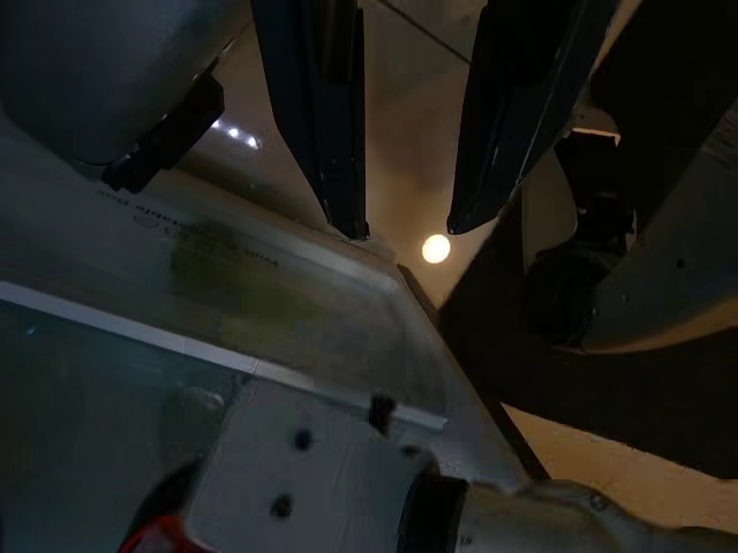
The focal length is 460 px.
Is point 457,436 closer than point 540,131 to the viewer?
No

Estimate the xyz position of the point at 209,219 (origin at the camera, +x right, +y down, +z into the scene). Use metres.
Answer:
(-0.205, -0.082, 0.584)

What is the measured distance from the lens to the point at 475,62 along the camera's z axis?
0.271 ft

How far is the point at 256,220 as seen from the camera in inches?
24.15

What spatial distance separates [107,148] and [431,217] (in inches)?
21.86

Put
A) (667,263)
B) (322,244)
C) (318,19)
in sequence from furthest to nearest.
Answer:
(322,244), (667,263), (318,19)

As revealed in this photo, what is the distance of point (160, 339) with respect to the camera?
320 millimetres

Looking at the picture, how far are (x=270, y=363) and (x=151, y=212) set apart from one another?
0.29 meters

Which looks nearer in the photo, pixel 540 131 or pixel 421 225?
pixel 540 131

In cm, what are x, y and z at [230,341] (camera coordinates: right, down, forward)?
(-10.8, 4.5, 35.5)

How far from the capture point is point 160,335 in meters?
0.32

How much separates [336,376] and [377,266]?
0.32 metres

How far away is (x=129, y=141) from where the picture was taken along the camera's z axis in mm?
243

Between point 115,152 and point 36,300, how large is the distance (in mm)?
130

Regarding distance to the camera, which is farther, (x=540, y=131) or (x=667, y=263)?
(x=667, y=263)

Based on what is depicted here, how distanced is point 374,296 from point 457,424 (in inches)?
10.78

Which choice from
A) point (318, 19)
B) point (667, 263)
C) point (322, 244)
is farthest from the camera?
point (322, 244)

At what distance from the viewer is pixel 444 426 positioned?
0.41 metres

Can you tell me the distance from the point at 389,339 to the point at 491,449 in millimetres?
200

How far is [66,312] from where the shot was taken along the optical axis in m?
0.31

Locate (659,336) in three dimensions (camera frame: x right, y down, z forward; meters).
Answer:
(0.220, 0.041, 0.344)

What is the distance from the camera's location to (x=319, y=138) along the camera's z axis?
0.256ft

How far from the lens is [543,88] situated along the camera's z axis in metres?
0.07
